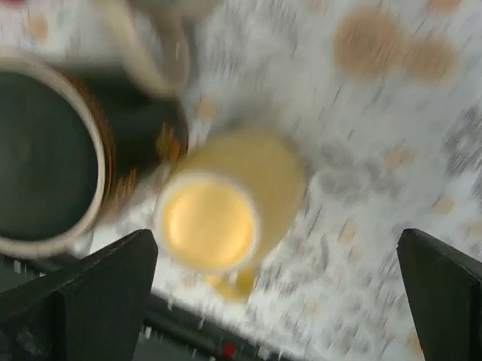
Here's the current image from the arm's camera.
**Question:** Which direction, right or left, should a viewer glance to move from the mug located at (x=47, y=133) over to the handle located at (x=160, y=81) in this picture?
1. left
2. right
**Answer:** 2

**Question:** If this photo were placed immediately to the left of another photo, would the mug be closer to the join than to this photo's outer edge?
1. no
2. yes
**Answer:** 1

**Question:** To place a caption next to the handle outside the gap between the handle and the gripper, should it sit to the left or right of the handle?
1. right
2. left
**Answer:** 2

